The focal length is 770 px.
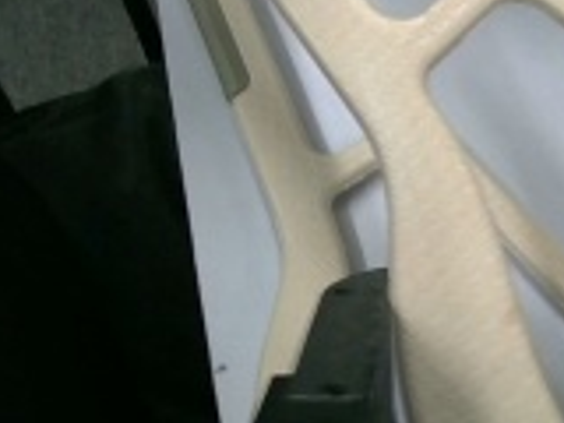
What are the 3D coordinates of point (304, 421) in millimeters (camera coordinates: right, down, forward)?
(2, 19, 69)

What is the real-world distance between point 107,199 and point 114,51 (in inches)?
38.74

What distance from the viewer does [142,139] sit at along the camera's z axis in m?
0.300

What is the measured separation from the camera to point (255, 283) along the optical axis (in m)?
0.140

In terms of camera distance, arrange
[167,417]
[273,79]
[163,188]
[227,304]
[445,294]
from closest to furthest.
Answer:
[445,294] < [227,304] < [273,79] < [167,417] < [163,188]

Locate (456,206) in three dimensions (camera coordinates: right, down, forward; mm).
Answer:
(20, -1, 86)

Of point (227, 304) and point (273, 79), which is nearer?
point (227, 304)

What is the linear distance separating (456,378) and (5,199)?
21.1 centimetres

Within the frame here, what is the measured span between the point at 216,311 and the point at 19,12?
4.184 ft

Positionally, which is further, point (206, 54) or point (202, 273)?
point (206, 54)

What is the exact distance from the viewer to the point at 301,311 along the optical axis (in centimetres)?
13.4

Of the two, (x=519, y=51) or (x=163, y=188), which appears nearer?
(x=519, y=51)

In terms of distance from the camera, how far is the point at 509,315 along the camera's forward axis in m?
0.079

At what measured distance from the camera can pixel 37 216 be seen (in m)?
0.267

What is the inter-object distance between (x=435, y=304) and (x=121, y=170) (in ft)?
0.727

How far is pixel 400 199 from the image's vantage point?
0.289ft

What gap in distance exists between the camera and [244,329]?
0.446 feet

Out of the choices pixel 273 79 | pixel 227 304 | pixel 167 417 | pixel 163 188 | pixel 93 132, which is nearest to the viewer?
pixel 227 304

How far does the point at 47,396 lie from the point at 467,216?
0.501ft

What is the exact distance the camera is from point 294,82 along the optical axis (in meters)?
0.162

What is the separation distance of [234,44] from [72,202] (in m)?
0.134

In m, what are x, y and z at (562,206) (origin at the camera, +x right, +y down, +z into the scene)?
(0.050, -0.001, 0.133)

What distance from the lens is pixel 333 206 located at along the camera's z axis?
14.4 centimetres
